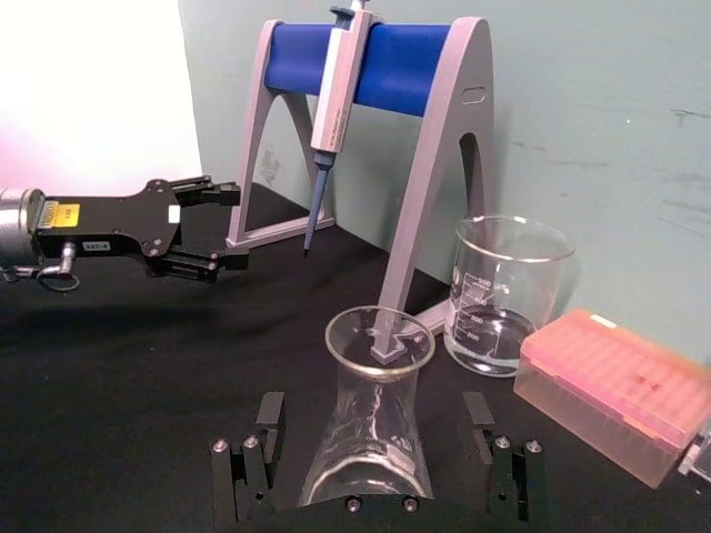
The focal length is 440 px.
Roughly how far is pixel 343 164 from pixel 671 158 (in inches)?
15.69

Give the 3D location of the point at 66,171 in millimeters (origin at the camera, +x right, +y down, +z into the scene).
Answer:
(-606, -202, 916)

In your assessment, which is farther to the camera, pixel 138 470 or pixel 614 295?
pixel 614 295

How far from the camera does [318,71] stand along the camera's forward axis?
0.44 meters

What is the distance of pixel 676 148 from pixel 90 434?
0.46 meters

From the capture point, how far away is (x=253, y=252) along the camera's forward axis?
0.58 m

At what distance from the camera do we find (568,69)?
0.35 m

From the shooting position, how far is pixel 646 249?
0.34 metres

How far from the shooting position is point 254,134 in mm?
529

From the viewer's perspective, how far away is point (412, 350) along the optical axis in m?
0.19

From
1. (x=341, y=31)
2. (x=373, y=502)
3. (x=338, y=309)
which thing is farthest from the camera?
(x=338, y=309)

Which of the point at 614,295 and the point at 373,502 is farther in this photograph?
the point at 614,295

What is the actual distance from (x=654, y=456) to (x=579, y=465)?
4.6 centimetres

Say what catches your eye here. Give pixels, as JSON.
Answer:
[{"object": "flask", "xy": [372, 455]}]

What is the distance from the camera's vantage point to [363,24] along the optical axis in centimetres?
36.5

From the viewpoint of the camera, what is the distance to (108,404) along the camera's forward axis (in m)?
0.33

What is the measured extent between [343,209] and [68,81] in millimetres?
650

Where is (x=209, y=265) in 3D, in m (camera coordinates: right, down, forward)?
(-0.107, -0.001, 0.325)
